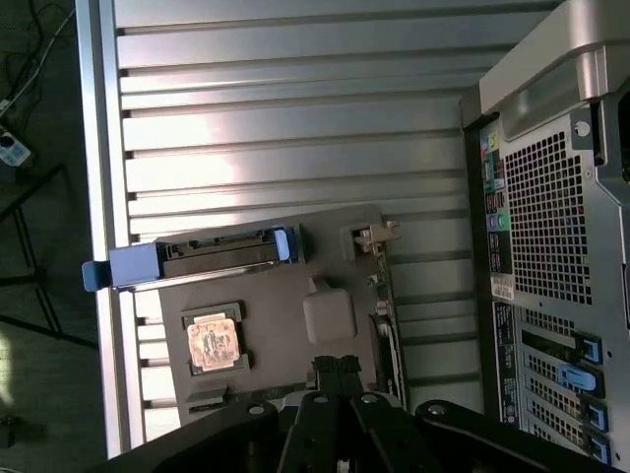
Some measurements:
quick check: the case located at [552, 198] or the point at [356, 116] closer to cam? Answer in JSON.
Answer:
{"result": "case located at [552, 198]"}
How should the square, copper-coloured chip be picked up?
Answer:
Grip it gently by its edges and avoid touching its underside.
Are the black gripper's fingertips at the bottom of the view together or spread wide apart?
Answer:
The fingertips are close together.
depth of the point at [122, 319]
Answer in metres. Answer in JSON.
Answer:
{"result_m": 0.37}
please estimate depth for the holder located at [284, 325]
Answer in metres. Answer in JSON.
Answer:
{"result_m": 0.36}
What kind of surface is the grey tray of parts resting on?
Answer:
A ridged, silvery metal surface
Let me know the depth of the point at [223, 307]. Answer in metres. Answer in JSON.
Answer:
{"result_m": 0.35}
